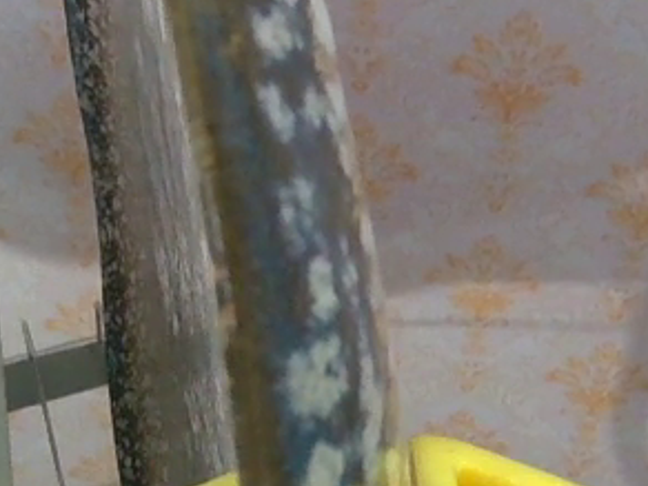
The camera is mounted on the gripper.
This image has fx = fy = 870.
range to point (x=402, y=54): 385 mm
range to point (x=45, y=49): 408 mm
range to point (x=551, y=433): 509 mm
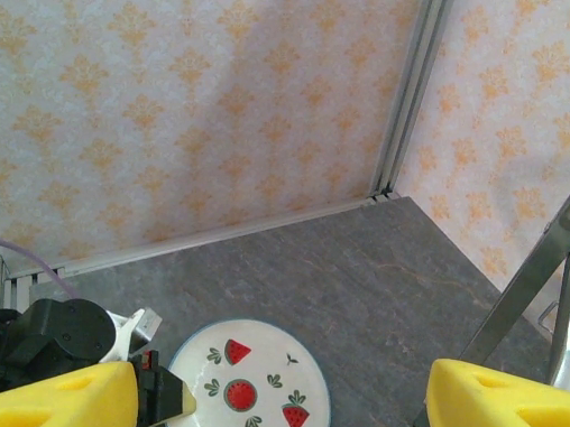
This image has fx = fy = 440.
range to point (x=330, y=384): 575 mm
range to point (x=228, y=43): 622 mm
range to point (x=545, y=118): 593 mm
